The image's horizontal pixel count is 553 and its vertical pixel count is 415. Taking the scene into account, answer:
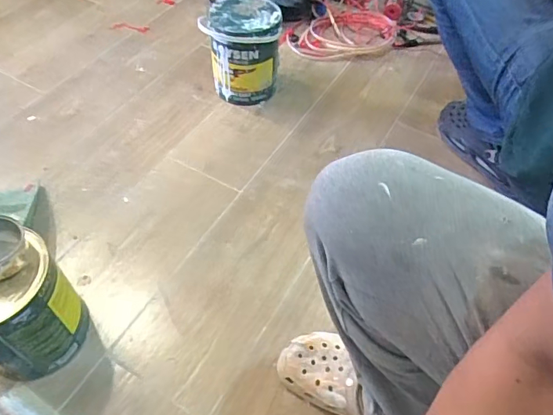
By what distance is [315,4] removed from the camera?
132.6cm

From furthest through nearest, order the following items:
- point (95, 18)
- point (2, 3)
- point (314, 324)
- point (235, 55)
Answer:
point (2, 3), point (95, 18), point (235, 55), point (314, 324)

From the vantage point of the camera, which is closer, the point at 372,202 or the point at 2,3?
the point at 372,202

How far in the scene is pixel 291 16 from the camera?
4.286ft

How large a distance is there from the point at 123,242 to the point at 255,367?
353 mm

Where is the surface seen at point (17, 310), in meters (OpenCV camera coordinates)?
(-0.339, 0.134, 0.600)

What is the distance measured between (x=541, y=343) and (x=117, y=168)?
35.42 inches

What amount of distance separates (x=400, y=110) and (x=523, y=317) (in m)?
0.920

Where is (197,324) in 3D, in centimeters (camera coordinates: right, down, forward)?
(-14.0, 20.4, 81.2)

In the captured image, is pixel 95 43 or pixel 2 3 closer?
pixel 95 43

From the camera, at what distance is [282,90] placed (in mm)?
1183

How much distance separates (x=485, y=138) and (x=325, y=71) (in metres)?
0.491

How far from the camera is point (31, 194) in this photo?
942 millimetres

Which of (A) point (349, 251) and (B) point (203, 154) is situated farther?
(B) point (203, 154)

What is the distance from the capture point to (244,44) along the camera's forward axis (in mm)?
995

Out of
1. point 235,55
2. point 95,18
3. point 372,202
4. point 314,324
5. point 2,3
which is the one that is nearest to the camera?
point 372,202

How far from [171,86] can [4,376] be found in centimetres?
71.8

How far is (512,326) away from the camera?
32.0 centimetres

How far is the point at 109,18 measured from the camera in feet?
4.454

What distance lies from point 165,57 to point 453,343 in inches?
43.96

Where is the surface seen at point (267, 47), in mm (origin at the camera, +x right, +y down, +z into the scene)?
(-21, -366, 1029)

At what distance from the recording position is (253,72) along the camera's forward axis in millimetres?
1083

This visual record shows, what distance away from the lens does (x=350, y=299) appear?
431 millimetres
